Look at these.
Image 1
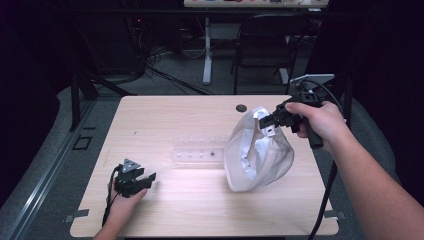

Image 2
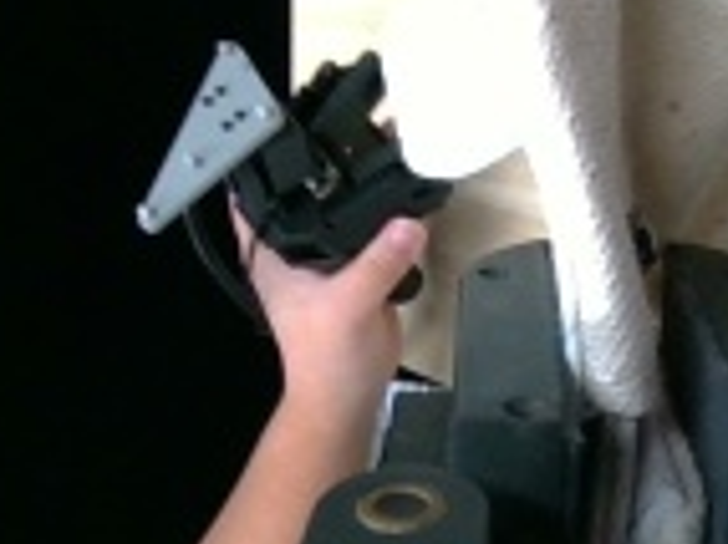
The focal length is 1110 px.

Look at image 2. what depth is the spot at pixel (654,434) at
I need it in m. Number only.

0.089

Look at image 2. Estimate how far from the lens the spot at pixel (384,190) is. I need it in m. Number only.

0.492

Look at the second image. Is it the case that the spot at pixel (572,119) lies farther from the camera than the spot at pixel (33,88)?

nope

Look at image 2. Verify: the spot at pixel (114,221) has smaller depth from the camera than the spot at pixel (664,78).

nope

